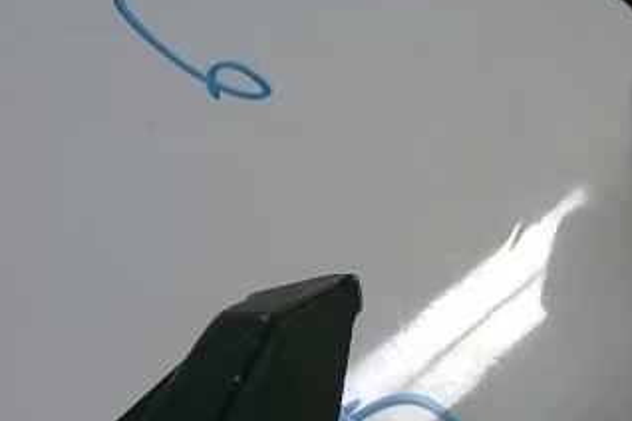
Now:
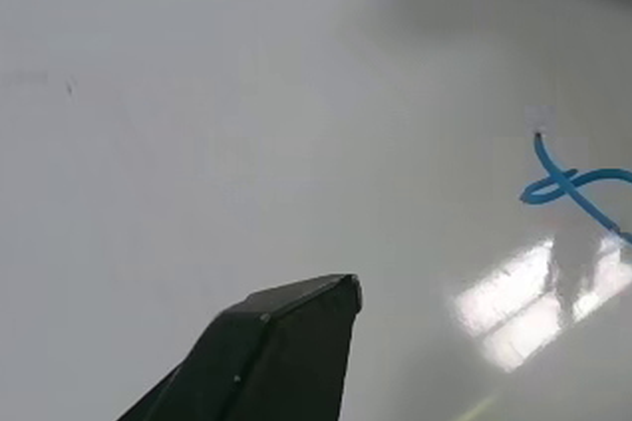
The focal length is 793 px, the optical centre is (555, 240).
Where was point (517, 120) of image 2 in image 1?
hidden
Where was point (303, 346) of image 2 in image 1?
on the gripper
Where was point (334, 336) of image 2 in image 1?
on the gripper
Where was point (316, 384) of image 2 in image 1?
on the gripper
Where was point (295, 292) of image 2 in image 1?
on the gripper
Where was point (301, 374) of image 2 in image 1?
on the gripper
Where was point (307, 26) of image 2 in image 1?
[52, 270]
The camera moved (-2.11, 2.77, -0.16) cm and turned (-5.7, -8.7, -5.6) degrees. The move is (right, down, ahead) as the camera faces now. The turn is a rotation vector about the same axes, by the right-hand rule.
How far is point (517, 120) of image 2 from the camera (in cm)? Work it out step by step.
In image 1: hidden, so can't triangulate
Depth by eye ≈ 17.3 cm
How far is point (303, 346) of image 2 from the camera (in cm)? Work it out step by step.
In image 1: it moves with the camera, so can't triangulate
Depth by eye ≈ 8.3 cm
